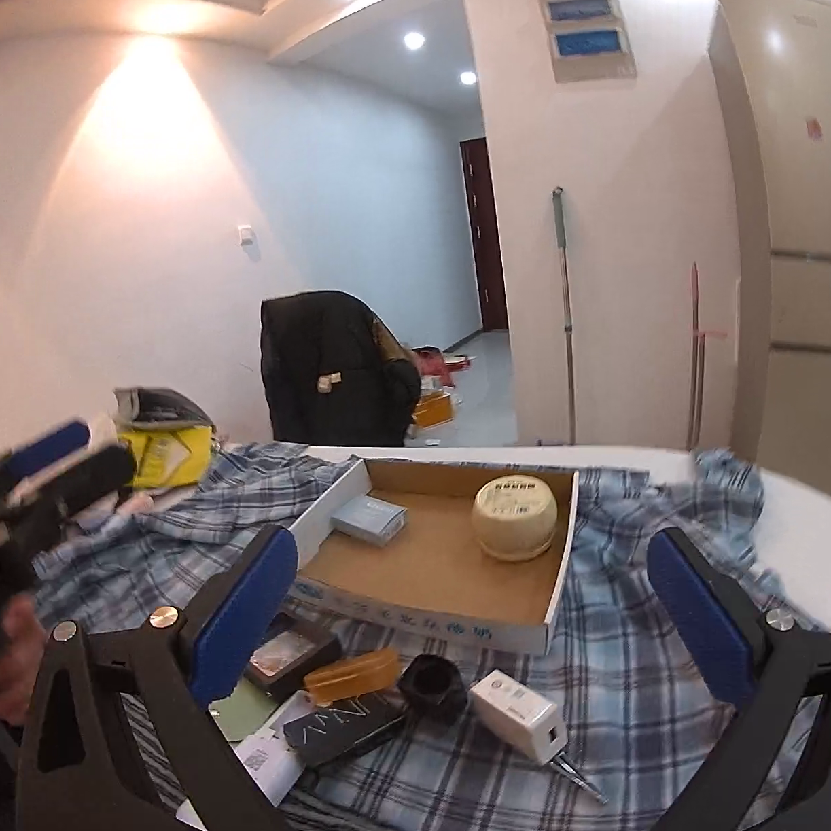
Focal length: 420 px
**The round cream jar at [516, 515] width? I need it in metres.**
0.073

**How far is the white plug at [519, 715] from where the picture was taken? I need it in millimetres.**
165

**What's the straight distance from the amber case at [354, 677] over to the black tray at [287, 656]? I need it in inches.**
3.3

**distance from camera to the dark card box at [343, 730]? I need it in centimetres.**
17.7

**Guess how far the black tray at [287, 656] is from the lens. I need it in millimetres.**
249

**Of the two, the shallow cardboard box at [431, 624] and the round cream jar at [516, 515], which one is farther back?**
round cream jar

